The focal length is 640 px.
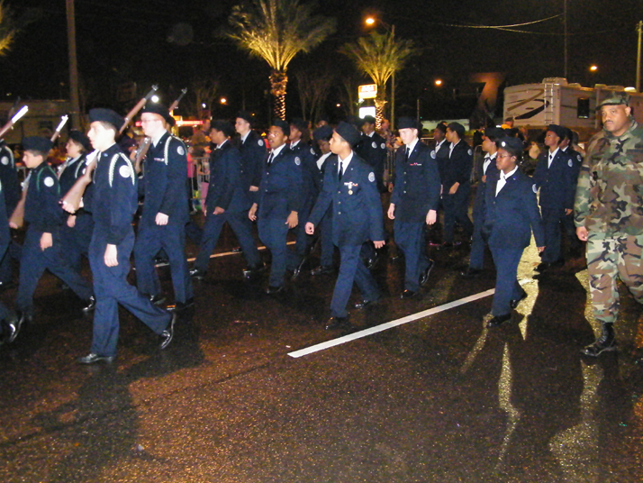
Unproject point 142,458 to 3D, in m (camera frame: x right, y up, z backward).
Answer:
(-1.01, -1.22, -3.62)

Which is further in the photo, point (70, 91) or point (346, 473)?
point (70, 91)

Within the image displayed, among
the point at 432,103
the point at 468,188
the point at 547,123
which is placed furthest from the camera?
the point at 432,103

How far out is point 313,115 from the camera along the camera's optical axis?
228 ft

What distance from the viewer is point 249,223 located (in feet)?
27.4

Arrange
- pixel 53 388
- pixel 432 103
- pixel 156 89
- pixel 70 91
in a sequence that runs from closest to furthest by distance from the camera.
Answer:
pixel 53 388 < pixel 156 89 < pixel 70 91 < pixel 432 103

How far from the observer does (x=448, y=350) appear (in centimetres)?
535

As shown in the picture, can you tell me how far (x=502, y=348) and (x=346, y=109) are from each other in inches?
2490

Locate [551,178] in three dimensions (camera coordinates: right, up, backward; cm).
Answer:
(312, 85, -876)

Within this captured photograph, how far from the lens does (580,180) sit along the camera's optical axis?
5404 millimetres

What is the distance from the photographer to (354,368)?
16.2 ft

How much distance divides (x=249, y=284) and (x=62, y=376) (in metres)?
3.08

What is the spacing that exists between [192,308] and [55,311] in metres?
1.40

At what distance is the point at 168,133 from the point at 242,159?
88.3 inches

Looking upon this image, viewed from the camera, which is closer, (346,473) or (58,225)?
(346,473)

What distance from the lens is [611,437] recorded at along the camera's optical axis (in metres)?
3.85

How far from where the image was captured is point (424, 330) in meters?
5.89

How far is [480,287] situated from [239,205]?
3.01 meters

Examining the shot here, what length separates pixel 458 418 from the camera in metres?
4.11

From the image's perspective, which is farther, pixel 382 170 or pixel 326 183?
pixel 382 170

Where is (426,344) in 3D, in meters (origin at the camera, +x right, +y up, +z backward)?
(0.89, -0.88, -5.50)

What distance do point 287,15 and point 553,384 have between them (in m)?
26.3

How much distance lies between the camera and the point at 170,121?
7055 millimetres
